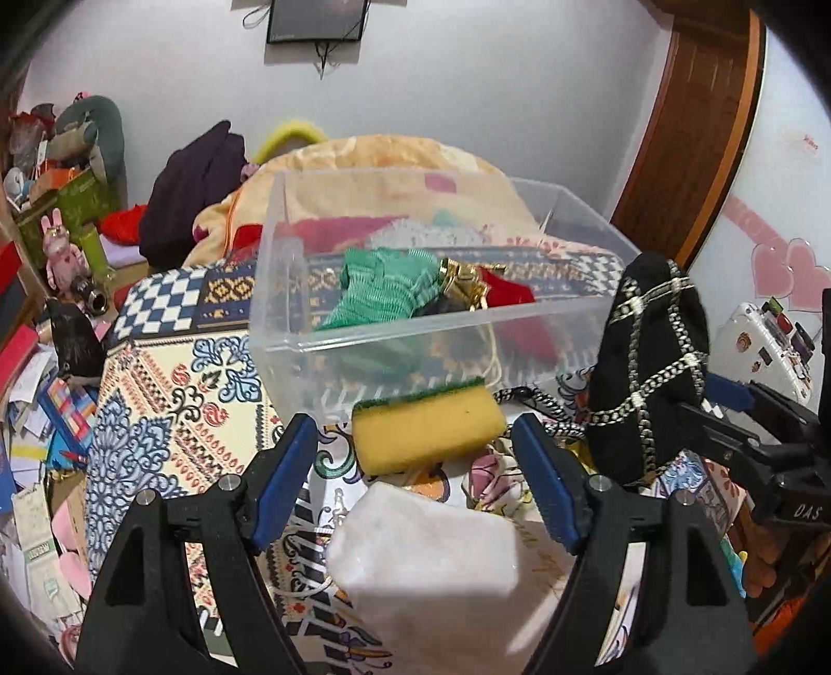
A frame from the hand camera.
Question: What is the longest dimension of the yellow sponge? No need to be exact. Spell it out.
Answer: seven centimetres

Question: How far off is the yellow sponge at x=426, y=428 from the red pouch at x=506, y=293? No need to be exact. Spell it out.
Answer: thirteen centimetres

Question: Given the red pouch and the gold trinket, return the one farther from the camera.
Answer: the red pouch

Question: Could you tell me whether the yellow sponge would fit into a gap 2 centimetres wide?
Answer: no

Question: the depth at the patterned bedspread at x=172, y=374? No need to be exact. Spell it out.
Answer: sixteen centimetres

